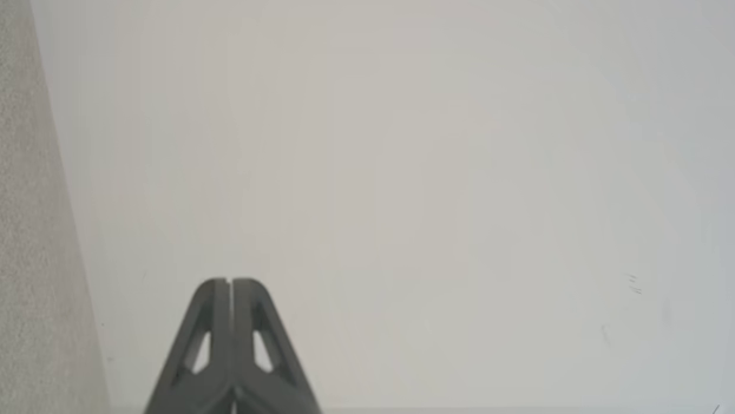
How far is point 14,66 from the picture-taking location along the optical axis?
29.7 cm

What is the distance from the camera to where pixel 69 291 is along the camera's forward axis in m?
0.387

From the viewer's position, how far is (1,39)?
0.278 m

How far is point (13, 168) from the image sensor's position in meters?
0.287

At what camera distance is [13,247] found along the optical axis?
28.5 centimetres

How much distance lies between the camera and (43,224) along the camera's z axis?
1.090ft

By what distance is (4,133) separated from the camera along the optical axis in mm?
275
